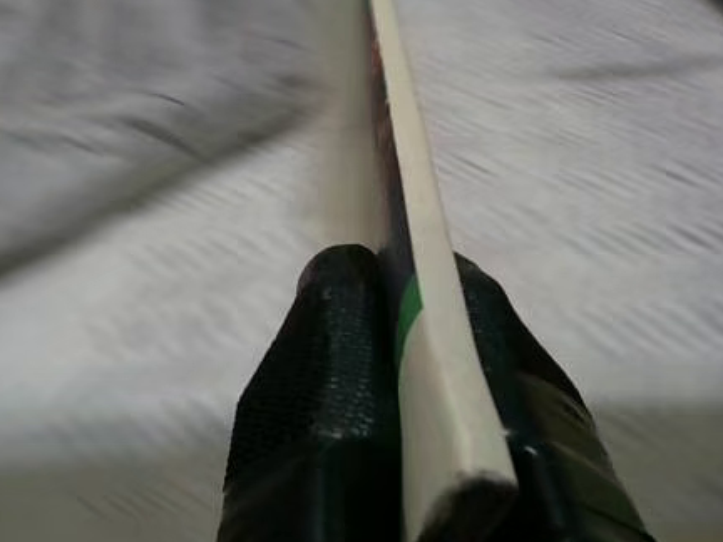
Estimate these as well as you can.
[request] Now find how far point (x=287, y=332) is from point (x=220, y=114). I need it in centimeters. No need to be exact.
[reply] Roughly 53 cm in a straight line.
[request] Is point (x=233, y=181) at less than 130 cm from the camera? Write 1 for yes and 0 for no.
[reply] 1
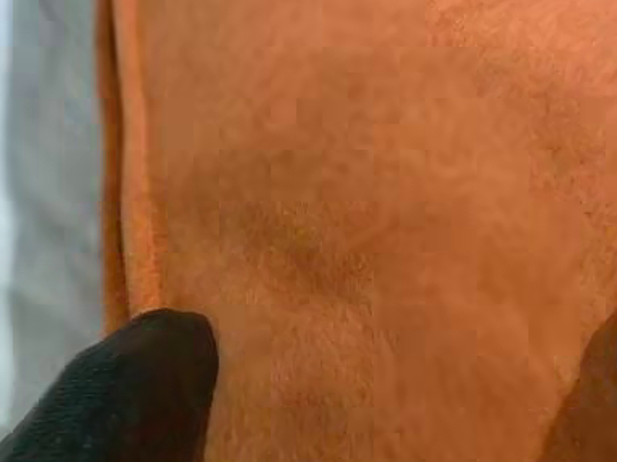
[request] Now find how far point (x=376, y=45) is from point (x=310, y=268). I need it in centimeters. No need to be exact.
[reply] Roughly 5 cm in a straight line.
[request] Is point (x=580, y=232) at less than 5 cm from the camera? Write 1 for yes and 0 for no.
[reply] 0
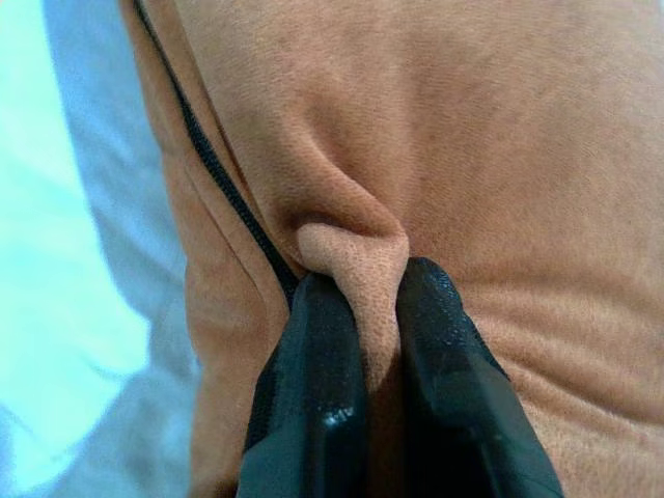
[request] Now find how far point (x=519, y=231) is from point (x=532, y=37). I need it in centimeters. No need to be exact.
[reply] Roughly 5 cm in a straight line.
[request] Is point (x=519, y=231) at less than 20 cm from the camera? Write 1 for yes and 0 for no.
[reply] 1
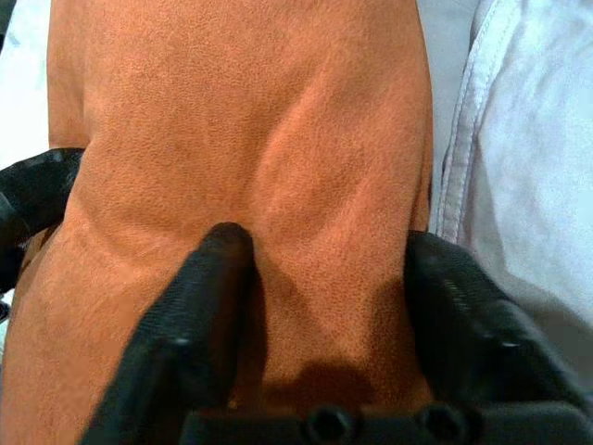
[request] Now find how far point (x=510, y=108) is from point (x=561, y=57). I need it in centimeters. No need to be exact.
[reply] Roughly 2 cm in a straight line.
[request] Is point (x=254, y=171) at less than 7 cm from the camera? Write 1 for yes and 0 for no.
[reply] 0
